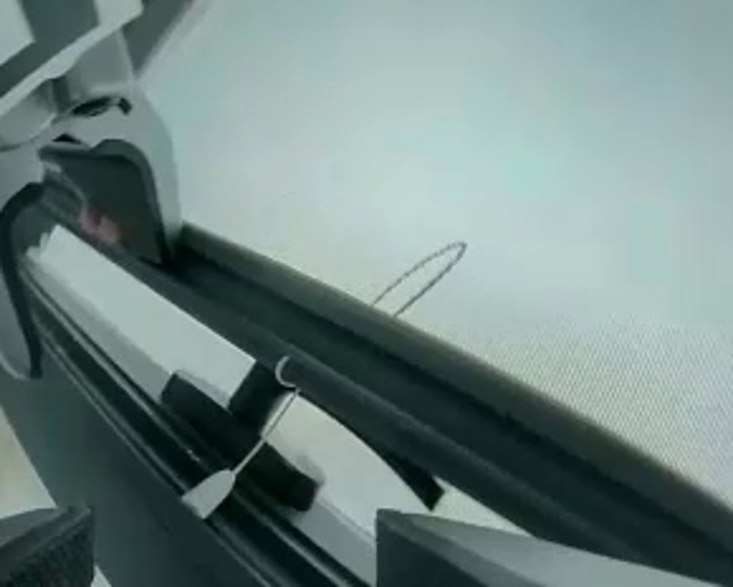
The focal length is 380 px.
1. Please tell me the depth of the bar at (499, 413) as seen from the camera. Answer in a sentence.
In camera coordinates, the bar at (499, 413) has a depth of 14.1 centimeters.
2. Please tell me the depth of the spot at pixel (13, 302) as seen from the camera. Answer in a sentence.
In camera coordinates, the spot at pixel (13, 302) has a depth of 10.8 centimeters.
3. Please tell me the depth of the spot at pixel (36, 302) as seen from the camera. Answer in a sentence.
In camera coordinates, the spot at pixel (36, 302) has a depth of 23.9 centimeters.
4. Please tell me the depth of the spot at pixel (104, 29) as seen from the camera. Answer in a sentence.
In camera coordinates, the spot at pixel (104, 29) has a depth of 8.2 centimeters.
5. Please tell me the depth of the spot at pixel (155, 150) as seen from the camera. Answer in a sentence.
In camera coordinates, the spot at pixel (155, 150) has a depth of 15.7 centimeters.
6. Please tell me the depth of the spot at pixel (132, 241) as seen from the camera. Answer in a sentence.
In camera coordinates, the spot at pixel (132, 241) has a depth of 18.7 centimeters.
